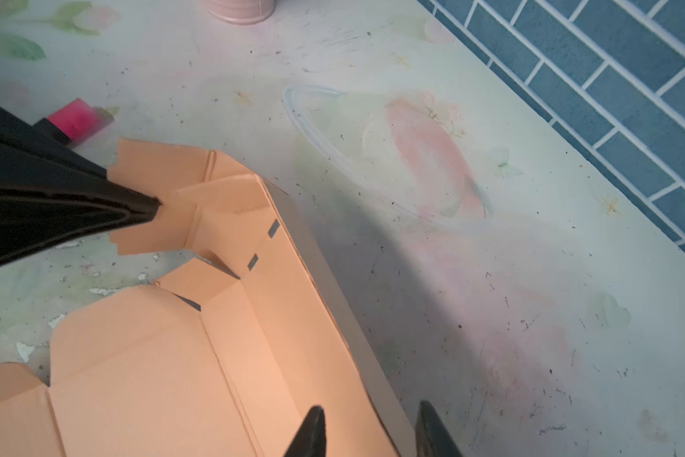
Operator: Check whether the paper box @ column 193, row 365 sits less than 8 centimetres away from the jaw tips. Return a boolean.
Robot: false
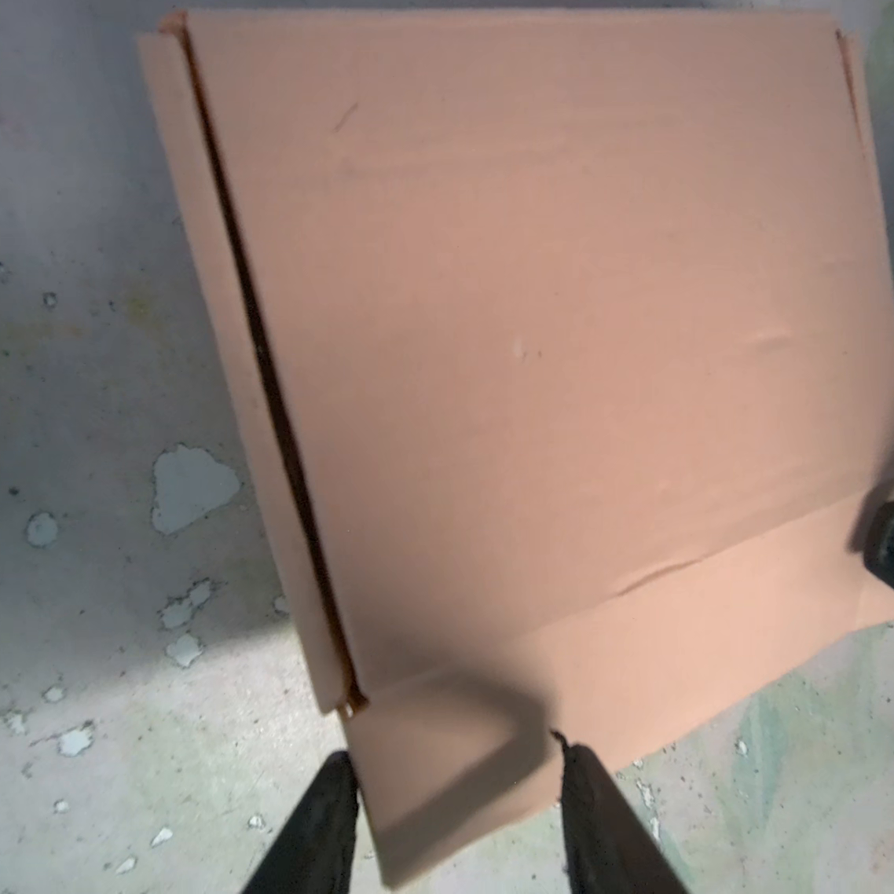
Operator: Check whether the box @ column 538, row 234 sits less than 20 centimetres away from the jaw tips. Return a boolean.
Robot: true
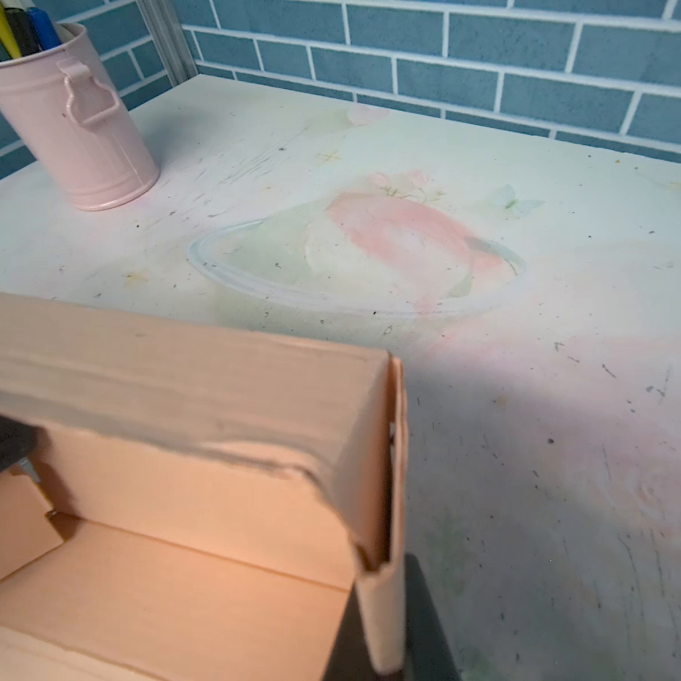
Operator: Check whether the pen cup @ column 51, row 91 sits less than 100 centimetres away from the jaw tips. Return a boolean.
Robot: true
